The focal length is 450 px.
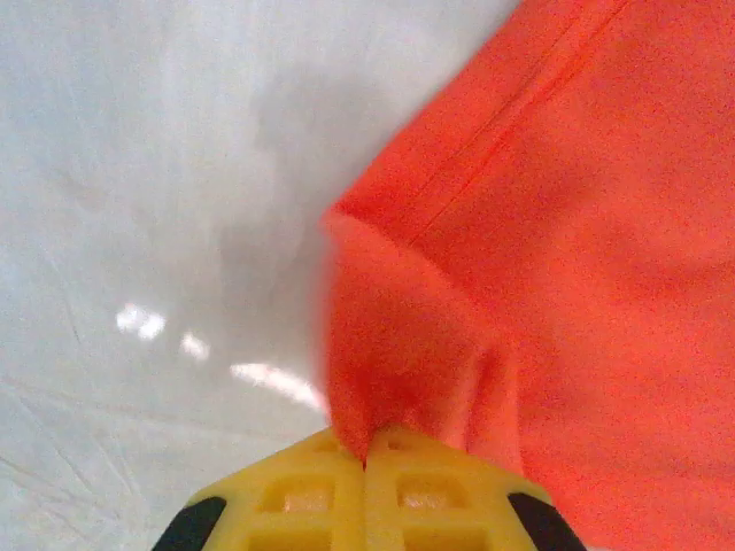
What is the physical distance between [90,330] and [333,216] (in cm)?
6.5

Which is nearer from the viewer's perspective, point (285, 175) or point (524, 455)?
point (285, 175)

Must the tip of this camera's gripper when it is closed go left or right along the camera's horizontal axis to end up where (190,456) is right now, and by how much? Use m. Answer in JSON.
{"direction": "left", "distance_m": 0.047}

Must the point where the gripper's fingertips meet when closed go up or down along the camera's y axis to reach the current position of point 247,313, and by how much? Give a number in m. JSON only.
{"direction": "up", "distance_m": 0.026}

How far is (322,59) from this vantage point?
0.094 meters

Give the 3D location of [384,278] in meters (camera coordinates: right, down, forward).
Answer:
(0.005, 0.000, 0.104)

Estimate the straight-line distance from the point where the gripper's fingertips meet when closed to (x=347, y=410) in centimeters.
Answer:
0.8

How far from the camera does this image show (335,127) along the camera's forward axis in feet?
0.323

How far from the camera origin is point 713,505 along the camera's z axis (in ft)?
0.450

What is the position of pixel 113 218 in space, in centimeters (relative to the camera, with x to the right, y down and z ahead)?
(-5.6, -1.3, 10.0)

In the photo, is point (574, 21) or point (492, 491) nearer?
point (492, 491)

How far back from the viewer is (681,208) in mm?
109

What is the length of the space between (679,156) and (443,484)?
0.306ft

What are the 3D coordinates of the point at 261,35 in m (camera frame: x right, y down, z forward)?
(-0.020, -0.050, 0.092)

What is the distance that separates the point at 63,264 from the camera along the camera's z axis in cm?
10.3

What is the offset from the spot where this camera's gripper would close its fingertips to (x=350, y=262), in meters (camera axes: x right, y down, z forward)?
(-0.003, -0.039, 0.012)

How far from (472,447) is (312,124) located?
0.090 meters

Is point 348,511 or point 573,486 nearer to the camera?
point 348,511

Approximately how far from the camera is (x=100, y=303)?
10.6 cm

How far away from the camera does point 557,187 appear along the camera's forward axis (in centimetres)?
10.4

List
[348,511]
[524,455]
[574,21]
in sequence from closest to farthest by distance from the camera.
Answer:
[348,511], [574,21], [524,455]

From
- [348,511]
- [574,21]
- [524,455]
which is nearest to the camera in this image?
[348,511]

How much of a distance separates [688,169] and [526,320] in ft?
0.171

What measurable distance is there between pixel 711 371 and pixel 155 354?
0.489ft

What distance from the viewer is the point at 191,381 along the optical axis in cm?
11.4

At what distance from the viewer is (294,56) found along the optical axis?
0.094m
